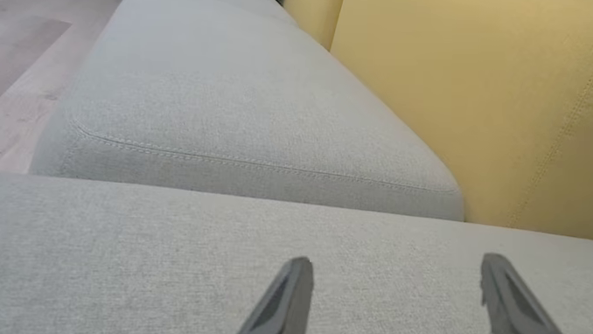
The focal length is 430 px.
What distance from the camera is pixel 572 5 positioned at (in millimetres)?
600

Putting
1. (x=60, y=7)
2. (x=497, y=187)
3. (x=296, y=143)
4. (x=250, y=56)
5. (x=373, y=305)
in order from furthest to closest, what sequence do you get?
(x=60, y=7)
(x=250, y=56)
(x=497, y=187)
(x=296, y=143)
(x=373, y=305)

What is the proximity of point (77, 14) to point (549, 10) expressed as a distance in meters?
2.224

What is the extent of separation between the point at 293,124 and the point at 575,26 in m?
0.424

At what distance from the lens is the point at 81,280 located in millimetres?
238

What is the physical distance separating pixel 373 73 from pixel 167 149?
788 millimetres

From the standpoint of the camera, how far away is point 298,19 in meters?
1.971

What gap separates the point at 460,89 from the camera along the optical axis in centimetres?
78.1

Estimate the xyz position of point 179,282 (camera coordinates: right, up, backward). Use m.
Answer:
(-0.064, -0.065, -0.249)

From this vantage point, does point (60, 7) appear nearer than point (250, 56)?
No

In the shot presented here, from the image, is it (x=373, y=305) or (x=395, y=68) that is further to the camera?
(x=395, y=68)

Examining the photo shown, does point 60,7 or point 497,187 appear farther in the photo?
point 60,7

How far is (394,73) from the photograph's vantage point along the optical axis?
3.461 feet

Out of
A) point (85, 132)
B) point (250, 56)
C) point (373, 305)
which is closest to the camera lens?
point (373, 305)

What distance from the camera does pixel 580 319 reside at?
0.286 meters

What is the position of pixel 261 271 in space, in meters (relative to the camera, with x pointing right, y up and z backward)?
(-0.022, -0.065, -0.271)

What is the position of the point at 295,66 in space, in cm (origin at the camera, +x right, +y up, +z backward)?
(0.2, 19.2, -88.3)

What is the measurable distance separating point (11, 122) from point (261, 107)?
0.848m

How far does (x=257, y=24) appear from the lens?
1.218m

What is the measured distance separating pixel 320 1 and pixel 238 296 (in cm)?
163.1

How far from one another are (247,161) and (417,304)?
1.034 ft

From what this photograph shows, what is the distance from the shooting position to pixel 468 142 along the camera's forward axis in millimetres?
723

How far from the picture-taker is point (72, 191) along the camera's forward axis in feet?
1.083
